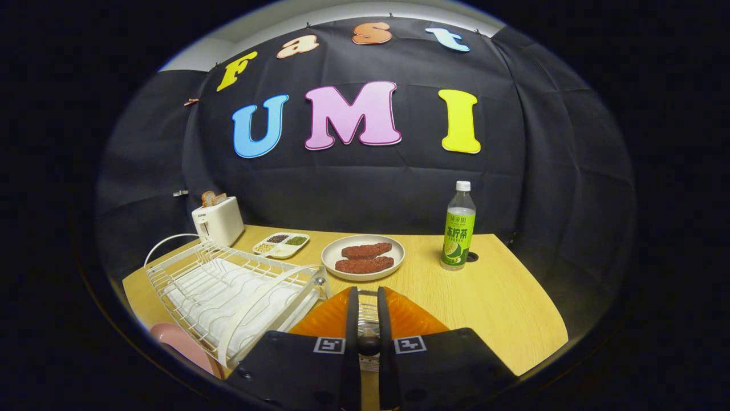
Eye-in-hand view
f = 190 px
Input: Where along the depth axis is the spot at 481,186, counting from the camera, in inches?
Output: About 23.9 inches.
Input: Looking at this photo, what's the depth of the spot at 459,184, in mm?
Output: About 321 millimetres.
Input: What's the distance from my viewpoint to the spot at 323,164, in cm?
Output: About 63.2 centimetres.
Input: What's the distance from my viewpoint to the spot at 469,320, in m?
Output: About 0.210 metres.
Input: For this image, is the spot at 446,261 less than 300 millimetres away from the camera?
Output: Nope.
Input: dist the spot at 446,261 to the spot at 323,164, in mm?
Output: About 530 millimetres.
